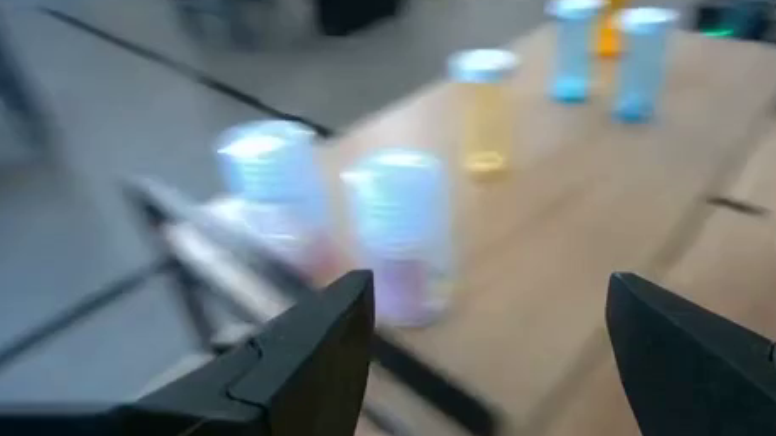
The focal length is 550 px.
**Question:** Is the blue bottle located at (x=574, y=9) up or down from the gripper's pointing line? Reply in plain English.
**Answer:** Move the gripper up.

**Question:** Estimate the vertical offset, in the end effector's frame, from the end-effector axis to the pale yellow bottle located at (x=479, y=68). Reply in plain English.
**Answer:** Move 2.6 cm up.

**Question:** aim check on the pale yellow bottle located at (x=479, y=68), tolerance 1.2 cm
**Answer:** no

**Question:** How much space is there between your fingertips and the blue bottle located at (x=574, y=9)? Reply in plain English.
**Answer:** It measures 26.2 cm.

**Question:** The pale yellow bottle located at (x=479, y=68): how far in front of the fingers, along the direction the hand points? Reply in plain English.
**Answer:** I'd say 16.9 cm.

